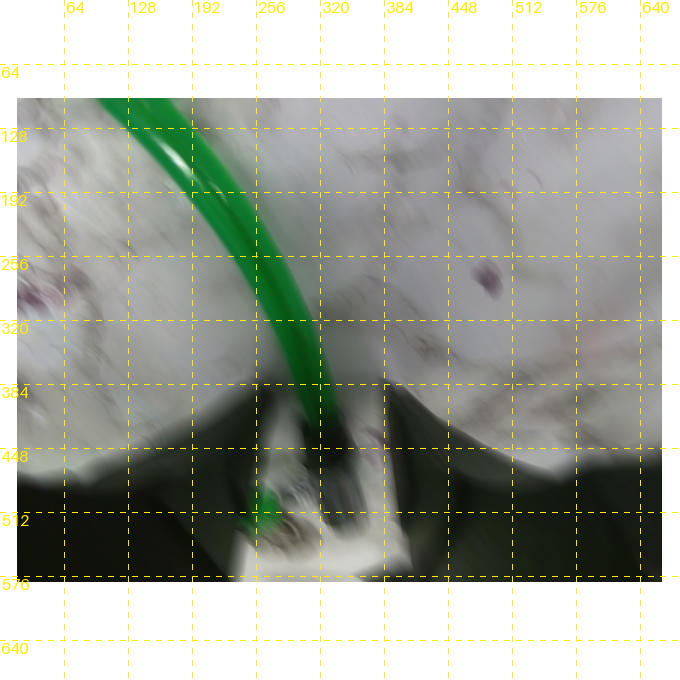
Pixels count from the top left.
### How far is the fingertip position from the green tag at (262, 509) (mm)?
Around 53 millimeters.

